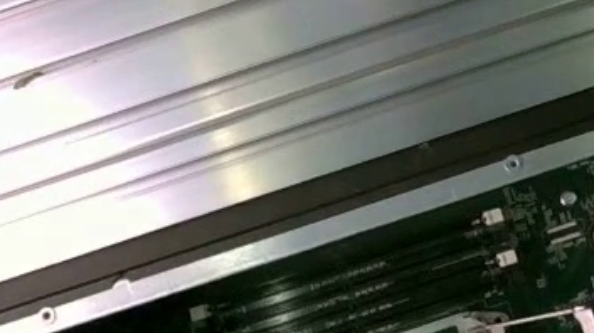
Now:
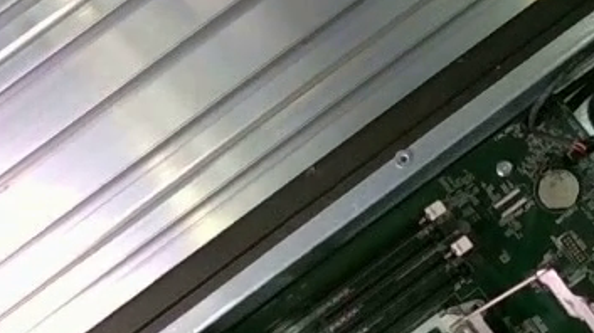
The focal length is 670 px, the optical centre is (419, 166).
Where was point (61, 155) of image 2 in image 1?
[153, 48]
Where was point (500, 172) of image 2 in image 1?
[563, 201]
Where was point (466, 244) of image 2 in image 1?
[512, 258]
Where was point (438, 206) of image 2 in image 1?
[497, 213]
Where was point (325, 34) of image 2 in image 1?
[436, 16]
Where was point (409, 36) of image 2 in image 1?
[515, 43]
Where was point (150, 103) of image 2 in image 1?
[252, 27]
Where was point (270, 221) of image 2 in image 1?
[370, 180]
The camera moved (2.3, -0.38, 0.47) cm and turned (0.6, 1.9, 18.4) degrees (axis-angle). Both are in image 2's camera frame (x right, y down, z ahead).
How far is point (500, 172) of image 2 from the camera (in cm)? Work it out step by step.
Match in image 1: (563, 201)
Lens distortion: small
Corrected for the turn = (563, 201) rotated by (-0.6, -1.9, -18.4) degrees = (545, 164)
Shift in x = 545 - 500 = 45 px
Pixels from centre = 545 - 419 = 126 px
Depth = (focal length * move right - pixels from centre * move ahead) / shift = (670 * 2.3 - 126 * 0.47) / 45 = (1541 - 59.22) / 45 = 1481.78 / 45 = 32.9 cm
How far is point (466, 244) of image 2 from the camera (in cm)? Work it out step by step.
Match in image 1: (512, 258)
Lens distortion: small
Corrected for the turn = (512, 258) rotated by (-0.6, -1.9, -18.4) degrees = (515, 234)
Shift in x = 515 - 466 = 49 px
Pixels from centre = 515 - 419 = 96 px
Depth = (focal length * move right - pixels from centre * move ahead) / shift = (670 * 2.3 - 96 * 0.47) / 49 = (1541 - 45.12) / 49 = 1495.88 / 49 = 30.5 cm
